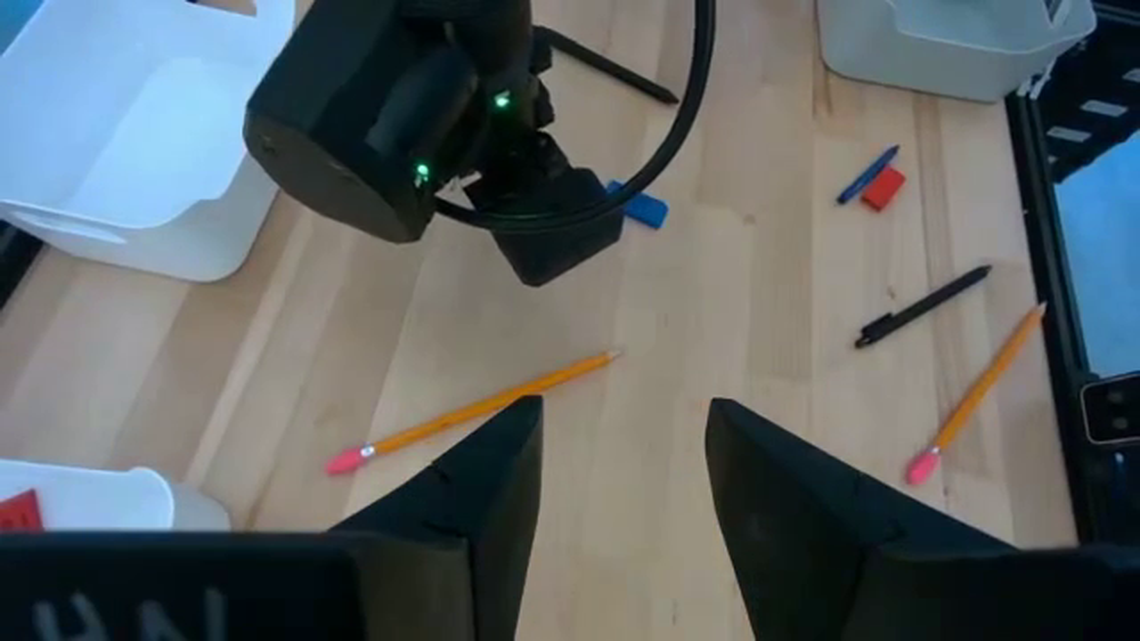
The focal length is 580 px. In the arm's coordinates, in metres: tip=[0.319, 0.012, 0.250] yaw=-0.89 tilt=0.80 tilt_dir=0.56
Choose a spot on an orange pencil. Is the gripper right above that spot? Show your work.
Orange pencil: pixel (920, 469)
Where the gripper would land: (539, 545)
Error right in the picture: about 0.252 m
Error up in the picture: about 0.049 m
Picture right, in the arm's axes = (cos(yaw), sin(yaw)) = (cos(-0.89), sin(-0.89)) = (0.629, -0.777)
Picture up, in the arm's axes = (-sin(yaw), cos(yaw)) = (0.777, 0.629)
Move = error right * picture right + error up * picture up = 0.252 * (0.629, -0.777) + 0.049 * (0.777, 0.629) = (0.197, -0.165) m
New position = tip + move = (0.319, 0.012) + (0.197, -0.165) = (0.516, -0.153) m
Length of the move = sqrt(0.197^2 + (-0.165)^2) = 0.257 m
Lined up (within 0.02 m)? 0.257 >= 0.02, so no
